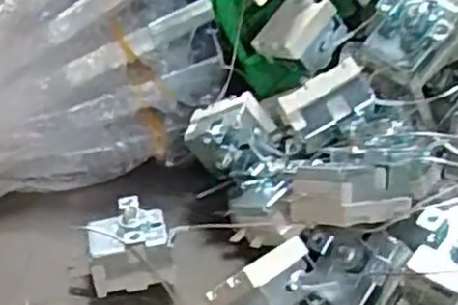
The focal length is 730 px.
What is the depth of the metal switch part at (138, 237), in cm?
32.0
